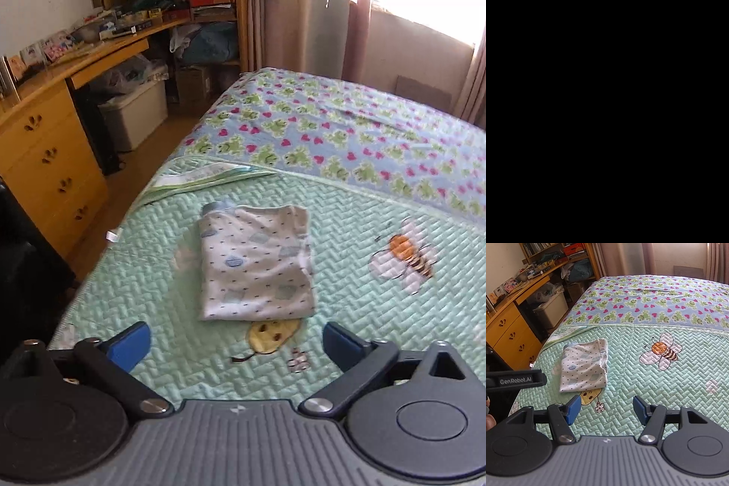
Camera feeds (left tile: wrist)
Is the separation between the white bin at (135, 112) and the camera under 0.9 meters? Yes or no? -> no
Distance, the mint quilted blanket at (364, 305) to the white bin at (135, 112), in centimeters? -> about 161.0 centimeters
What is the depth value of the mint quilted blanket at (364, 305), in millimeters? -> about 410 millimeters
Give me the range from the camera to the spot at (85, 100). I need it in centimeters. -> about 103.6 centimeters
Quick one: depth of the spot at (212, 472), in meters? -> about 0.038 meters
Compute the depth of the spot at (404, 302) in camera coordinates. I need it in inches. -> about 16.2 inches
